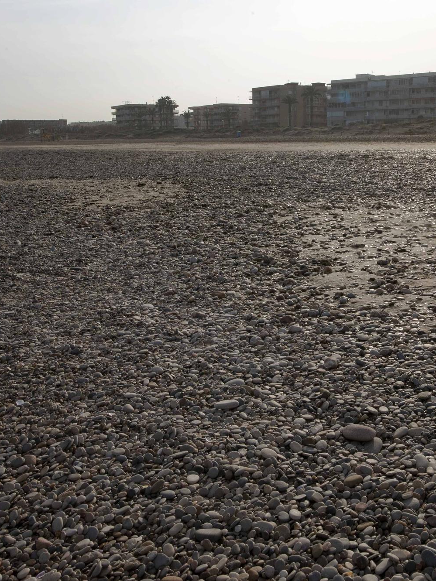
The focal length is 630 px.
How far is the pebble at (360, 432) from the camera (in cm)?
487.1
